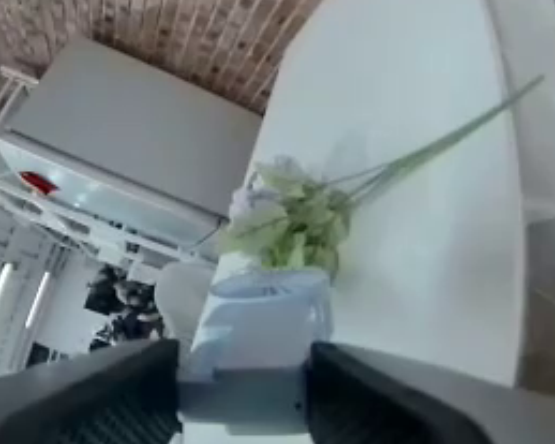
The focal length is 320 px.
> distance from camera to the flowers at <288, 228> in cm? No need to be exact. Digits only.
30
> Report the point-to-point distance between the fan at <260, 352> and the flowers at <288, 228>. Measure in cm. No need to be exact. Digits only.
19
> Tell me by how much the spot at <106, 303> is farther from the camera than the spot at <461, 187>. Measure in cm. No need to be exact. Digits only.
511
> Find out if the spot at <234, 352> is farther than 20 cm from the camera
No.
